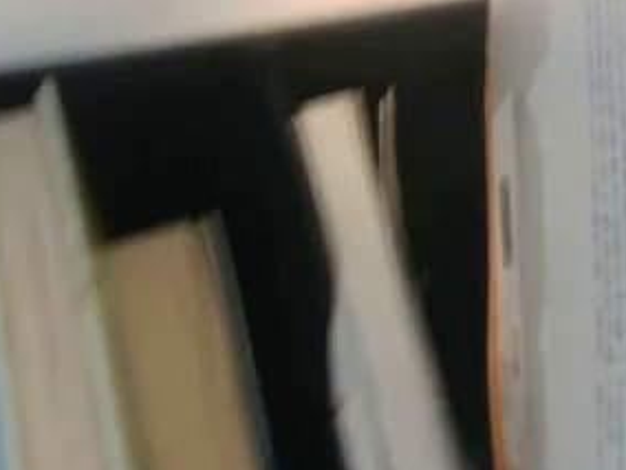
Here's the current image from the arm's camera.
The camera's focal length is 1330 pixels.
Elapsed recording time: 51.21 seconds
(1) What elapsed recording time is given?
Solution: The elapsed recording time given is 51.21 seconds.
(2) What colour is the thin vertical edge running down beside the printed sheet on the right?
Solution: The thin vertical edge is orange.
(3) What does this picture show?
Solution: It is a blurry close-up of several books standing and leaning against a dark background, with a page of printed text at the right.
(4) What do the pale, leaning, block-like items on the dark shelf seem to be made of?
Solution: Paper
(5) How far back from the lens is the spot near (210, 107)? (Unit: centimeters) Round it. Answer in JSON.
Solution: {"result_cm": 39}
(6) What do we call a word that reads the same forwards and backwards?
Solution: A palindrome
